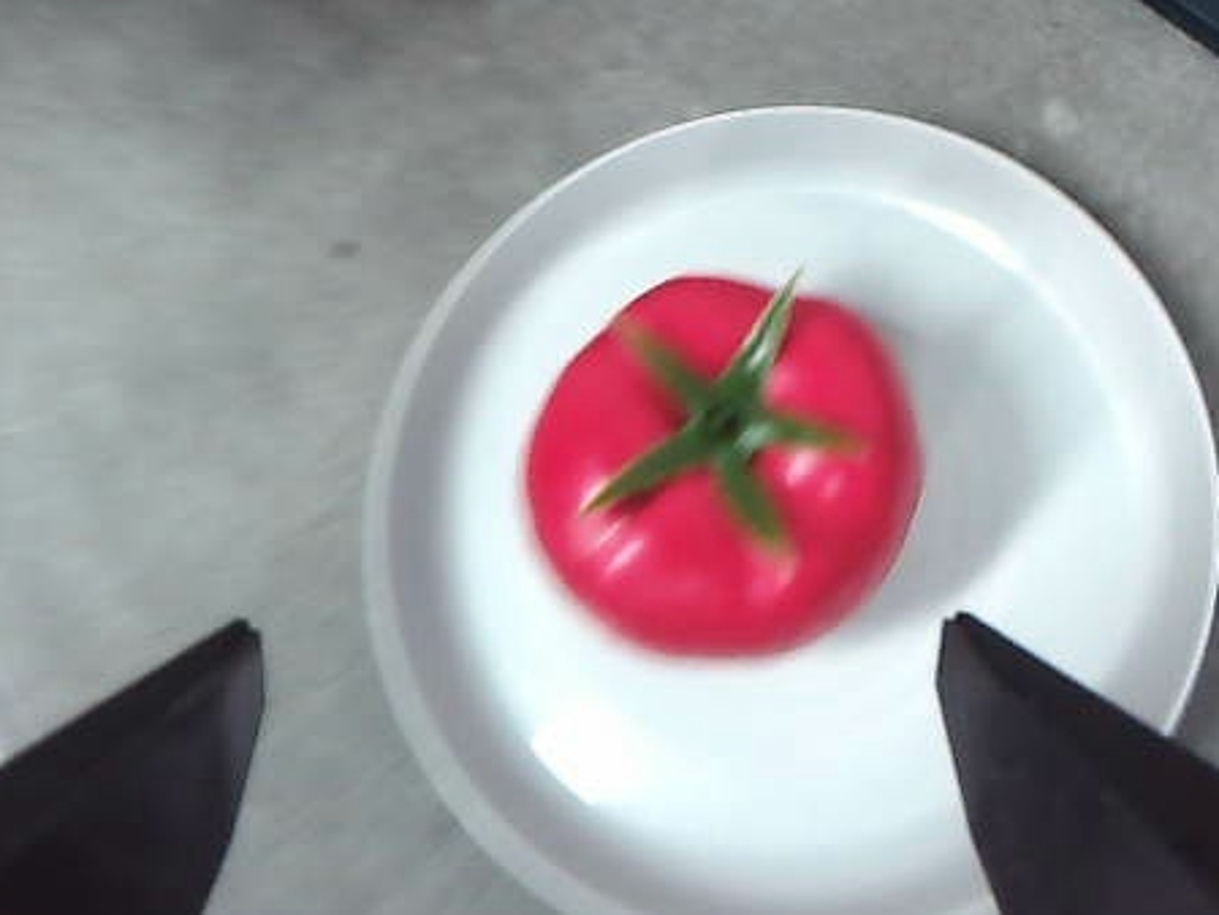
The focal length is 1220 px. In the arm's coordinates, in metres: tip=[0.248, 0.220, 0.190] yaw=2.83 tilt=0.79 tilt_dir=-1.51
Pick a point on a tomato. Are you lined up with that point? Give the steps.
Tomato: pixel (726, 460)
Spot straight below the gripper: (848, 743)
Gap right in the image ≈ -0.012 m
Gap up in the image ≈ 0.049 m
Image right, in the arm's axes = (cos(yaw), sin(yaw)) = (cos(2.83), sin(2.83)) = (-0.952, 0.307)
Image up, in the arm's axes = (-sin(yaw), cos(yaw)) = (-0.307, -0.952)
Move = gap right × image right + gap up × image up = -0.012 × (-0.952, 0.307) + 0.049 × (-0.307, -0.952) = (-0.004, -0.050) m
Target = tip + move = (0.248, 0.220) + (-0.004, -0.050) = (0.244, 0.170) m
Distance to move = √((-0.004)² + (-0.050)²) = 0.050 m
Lined up (within 0.02 m)? 0.050 ≥ 0.02, so no
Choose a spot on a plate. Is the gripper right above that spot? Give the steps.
Plate: pixel (745, 815)
Spot straight below the gripper: (848, 743)
Gap right in the image ≈ -0.024 m
Gap up in the image ≈ -0.015 m
Image right, in the arm's axes = (cos(yaw), sin(yaw)) = (cos(2.83), sin(2.83)) = (-0.952, 0.307)
Image up, in the arm's axes = (-sin(yaw), cos(yaw)) = (-0.307, -0.952)
Move = gap right × image right + gap up × image up = -0.024 × (-0.952, 0.307) + (-0.015) × (-0.307, -0.952) = (0.027, 0.007) m
Target = tip + move = (0.248, 0.220) + (0.027, 0.007) = (0.275, 0.227) m
Distance to move = √(0.027² + 0.007²) = 0.028 m
Lined up (within 0.02 m)? 0.028 ≥ 0.02, so no
